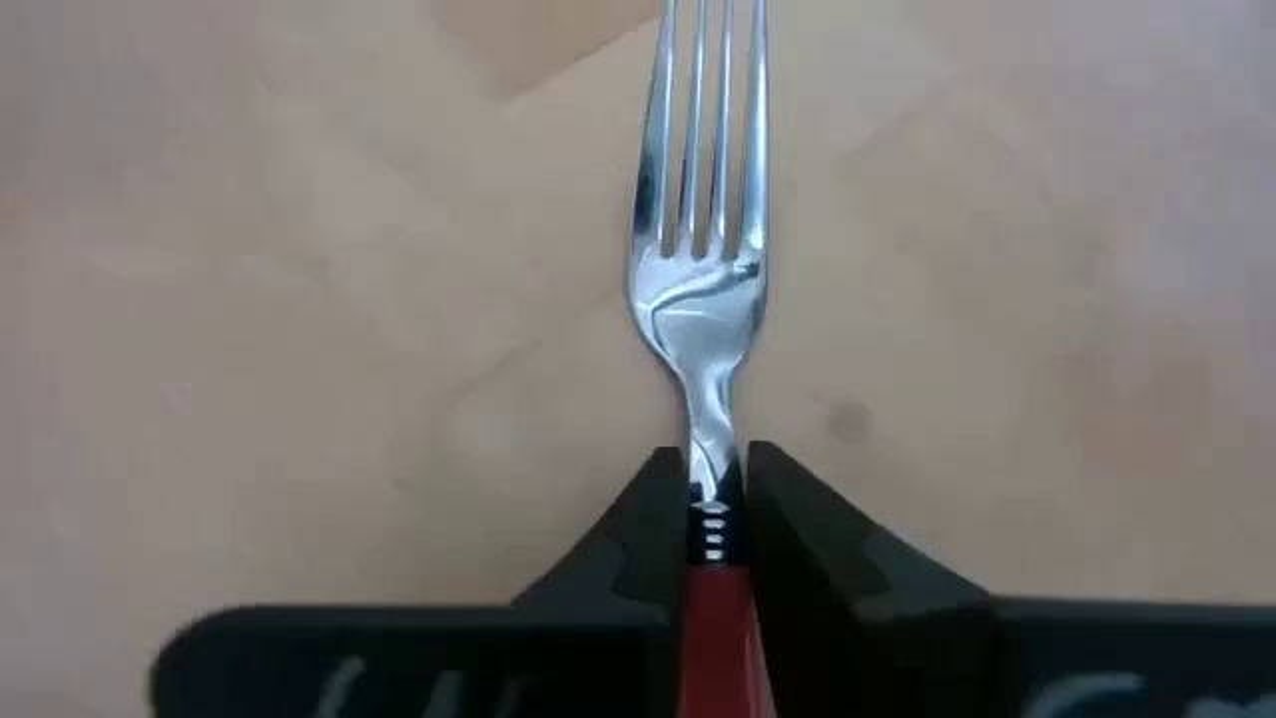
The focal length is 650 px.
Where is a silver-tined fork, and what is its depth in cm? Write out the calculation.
Pixel: (698, 296)
Edges: (629, 282), (764, 282)
Apparent size = 764 - 629 = 135 px
Actual size ≈ 2.5 cm
Depth = focal length * actual size / apparent size = 650 * 2.5 / 135 = 12.0 cm
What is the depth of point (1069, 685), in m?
0.036
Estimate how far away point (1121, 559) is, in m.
0.117
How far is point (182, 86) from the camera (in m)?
0.120
